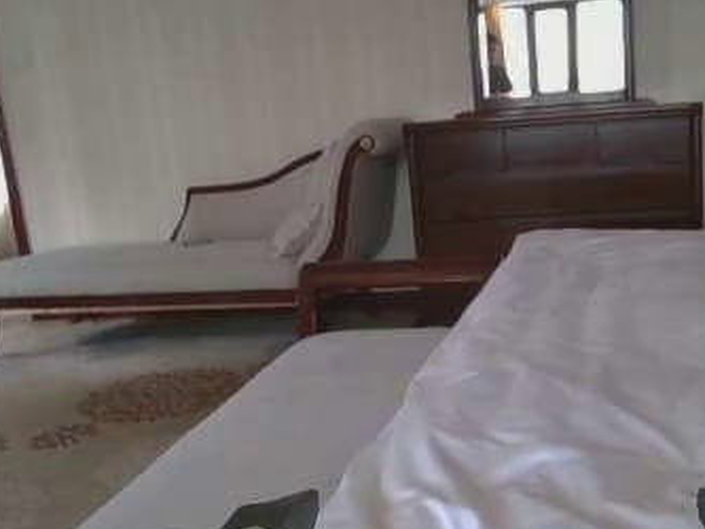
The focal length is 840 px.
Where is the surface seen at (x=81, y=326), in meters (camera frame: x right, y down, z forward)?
(-1.299, 0.311, 4.239)

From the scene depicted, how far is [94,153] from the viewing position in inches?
168.67

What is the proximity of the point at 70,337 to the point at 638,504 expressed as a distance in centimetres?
374.0

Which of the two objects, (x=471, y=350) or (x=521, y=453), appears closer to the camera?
(x=521, y=453)

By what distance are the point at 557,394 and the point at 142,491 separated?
63.1 cm

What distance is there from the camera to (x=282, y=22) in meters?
3.900

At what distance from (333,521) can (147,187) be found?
377.2 cm

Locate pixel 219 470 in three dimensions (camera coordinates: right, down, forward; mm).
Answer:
(-187, 296, 1207)

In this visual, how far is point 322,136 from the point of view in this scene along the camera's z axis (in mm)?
3947

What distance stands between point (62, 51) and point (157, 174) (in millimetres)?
721

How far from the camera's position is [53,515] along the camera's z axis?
2.156 metres

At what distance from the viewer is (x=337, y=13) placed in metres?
3.824

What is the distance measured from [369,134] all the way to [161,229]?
1.525 meters

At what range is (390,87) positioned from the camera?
12.523 ft

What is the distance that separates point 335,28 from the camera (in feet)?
12.596

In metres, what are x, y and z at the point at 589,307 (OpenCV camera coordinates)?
(0.345, 0.063, 1.179)

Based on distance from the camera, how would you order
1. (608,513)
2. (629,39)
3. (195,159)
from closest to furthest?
(608,513) → (629,39) → (195,159)

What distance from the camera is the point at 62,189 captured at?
4.369m

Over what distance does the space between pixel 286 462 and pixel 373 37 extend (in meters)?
2.909

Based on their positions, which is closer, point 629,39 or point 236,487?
point 236,487

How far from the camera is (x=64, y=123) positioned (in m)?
4.299

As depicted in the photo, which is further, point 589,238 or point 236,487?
point 589,238

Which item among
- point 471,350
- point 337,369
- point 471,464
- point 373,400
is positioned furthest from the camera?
point 337,369
